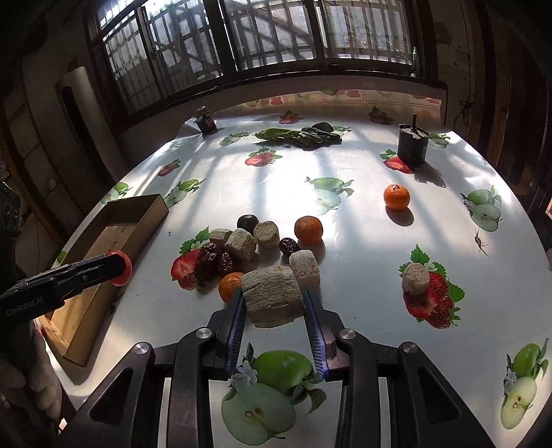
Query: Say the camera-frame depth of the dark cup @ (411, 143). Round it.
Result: Approximately 28 centimeters
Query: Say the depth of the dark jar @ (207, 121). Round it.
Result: Approximately 62 centimeters
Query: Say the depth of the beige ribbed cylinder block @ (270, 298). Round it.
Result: Approximately 10 centimeters
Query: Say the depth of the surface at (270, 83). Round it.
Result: Approximately 102 centimeters
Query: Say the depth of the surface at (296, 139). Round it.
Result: Approximately 41 centimeters
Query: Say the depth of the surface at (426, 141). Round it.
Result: Approximately 27 centimeters
